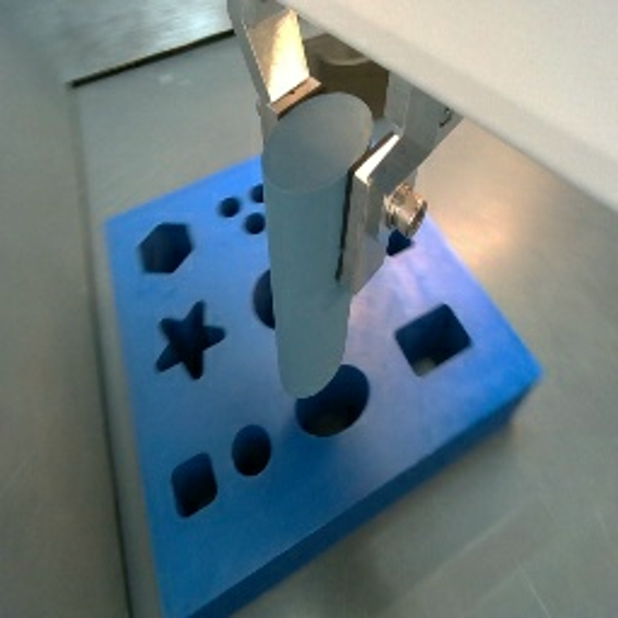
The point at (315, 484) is 4.9 cm above the table.
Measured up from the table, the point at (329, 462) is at 4.9 cm.
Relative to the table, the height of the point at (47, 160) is 2.5 cm.
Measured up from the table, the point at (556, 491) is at 0.0 cm.
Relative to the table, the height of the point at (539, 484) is 0.0 cm.
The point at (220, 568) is 4.9 cm above the table.
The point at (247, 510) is 4.9 cm above the table.
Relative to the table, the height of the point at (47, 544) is 3.7 cm.
